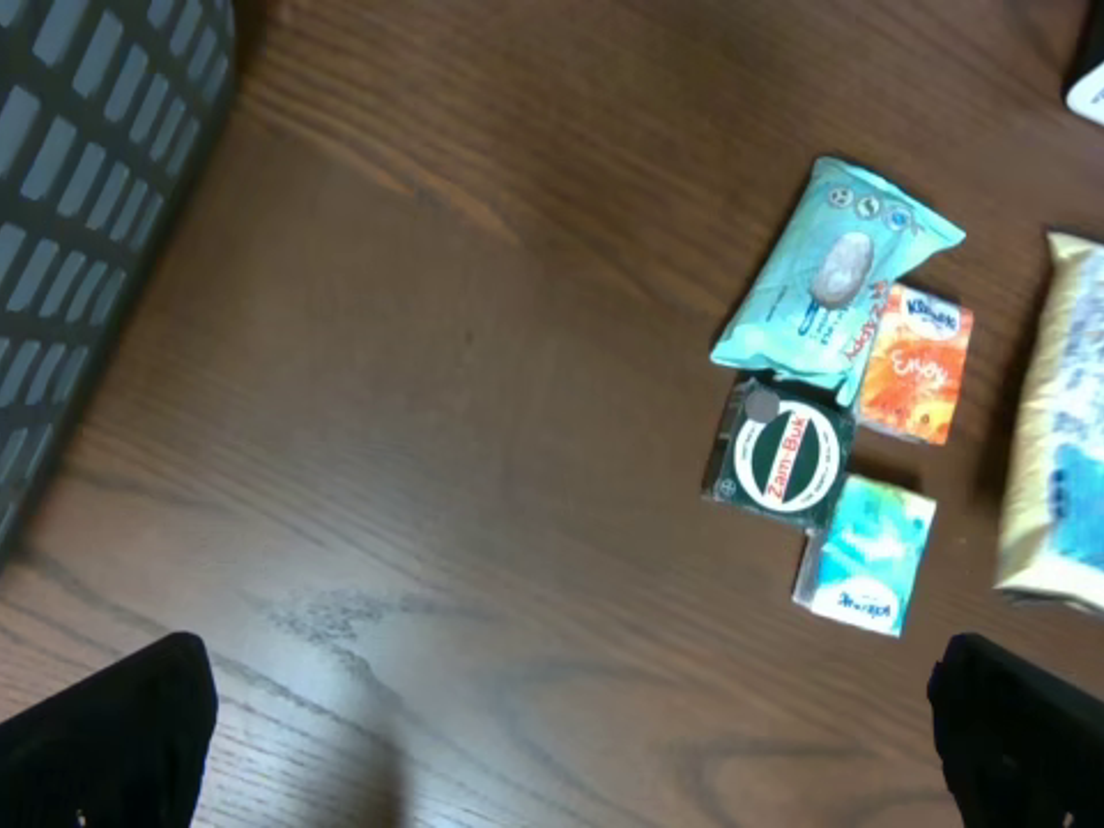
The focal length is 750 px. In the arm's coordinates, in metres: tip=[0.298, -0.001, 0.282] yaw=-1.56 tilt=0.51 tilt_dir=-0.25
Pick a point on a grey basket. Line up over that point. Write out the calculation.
Grey basket: pixel (26, 111)
Going straight down, the gripper lands at: (482, 500)
Gap right in the picture ≈ -0.136 m
Gap up in the picture ≈ 0.121 m
Picture right, in the arm's axes = (cos(yaw), sin(yaw)) = (cos(-1.56), sin(-1.56)) = (0.011, -1.000)
Picture up, in the arm's axes = (-sin(yaw), cos(yaw)) = (1.000, 0.011)
Move = gap right × picture right + gap up × picture up = -0.136 × (0.011, -1.000) + 0.121 × (1.000, 0.011) = (0.120, 0.137) m
Target = tip + move = (0.298, -0.001) + (0.120, 0.137) = (0.418, 0.136) m
Length of the move = √(0.120² + 0.137²) = 0.182 m
Lined up to begin with (within 0.02 m)? 0.182 ≥ 0.02, so no
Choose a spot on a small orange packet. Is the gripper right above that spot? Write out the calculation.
Small orange packet: pixel (921, 346)
Going straight down, the gripper lands at: (482, 500)
Gap right in the picture ≈ 0.220 m
Gap up in the picture ≈ 0.081 m
Picture right, in the arm's axes = (cos(yaw), sin(yaw)) = (cos(-1.56), sin(-1.56)) = (0.011, -1.000)
Picture up, in the arm's axes = (-sin(yaw), cos(yaw)) = (1.000, 0.011)
Move = gap right × picture right + gap up × picture up = 0.220 × (0.011, -1.000) + 0.081 × (1.000, 0.011) = (0.083, -0.219) m
Target = tip + move = (0.298, -0.001) + (0.083, -0.219) = (0.381, -0.220) m
Length of the move = √(0.083² + (-0.219)²) = 0.234 m
Lined up (within 0.02 m)? 0.234 ≥ 0.02, so no
